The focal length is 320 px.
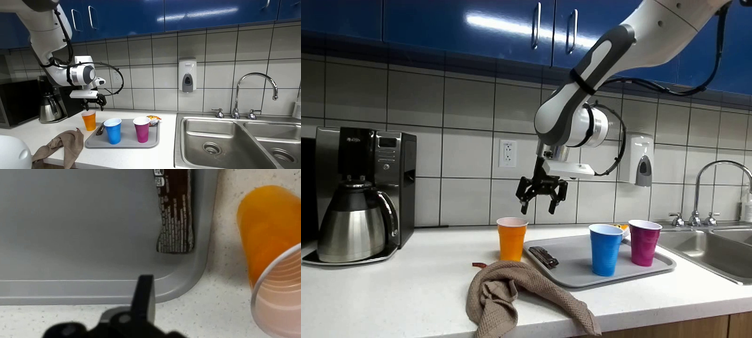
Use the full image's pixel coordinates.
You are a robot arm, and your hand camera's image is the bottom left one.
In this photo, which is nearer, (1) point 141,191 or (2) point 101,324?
(2) point 101,324

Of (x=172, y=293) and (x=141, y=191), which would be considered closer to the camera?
(x=141, y=191)

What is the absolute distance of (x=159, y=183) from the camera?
0.250 m

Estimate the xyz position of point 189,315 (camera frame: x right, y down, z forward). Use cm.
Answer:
(4.5, 7.3, 36.9)

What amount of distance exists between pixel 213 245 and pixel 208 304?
80 millimetres

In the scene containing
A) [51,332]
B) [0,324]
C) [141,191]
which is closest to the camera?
[51,332]

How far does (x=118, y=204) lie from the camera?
291 mm

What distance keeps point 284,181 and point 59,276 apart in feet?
0.784

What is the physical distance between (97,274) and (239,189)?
0.546ft

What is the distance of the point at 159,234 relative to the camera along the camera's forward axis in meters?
0.286

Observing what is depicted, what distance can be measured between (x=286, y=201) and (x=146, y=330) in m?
0.183

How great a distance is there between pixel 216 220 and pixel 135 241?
0.081m

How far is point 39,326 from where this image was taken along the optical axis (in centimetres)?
38.1

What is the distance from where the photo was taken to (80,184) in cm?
28.2

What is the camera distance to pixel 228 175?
10.76 inches

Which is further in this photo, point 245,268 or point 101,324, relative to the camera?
point 245,268

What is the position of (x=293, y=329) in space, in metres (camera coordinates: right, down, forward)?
(0.105, 0.056, 0.227)

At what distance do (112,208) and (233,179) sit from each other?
0.111 meters

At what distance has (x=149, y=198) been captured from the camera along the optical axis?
28.8 cm

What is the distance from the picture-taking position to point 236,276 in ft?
1.105

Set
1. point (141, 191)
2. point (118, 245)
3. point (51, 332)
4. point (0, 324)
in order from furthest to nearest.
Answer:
1. point (0, 324)
2. point (118, 245)
3. point (141, 191)
4. point (51, 332)

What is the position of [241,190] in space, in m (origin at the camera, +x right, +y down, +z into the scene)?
(0.082, -0.057, 0.281)

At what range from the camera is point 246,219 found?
0.260 meters
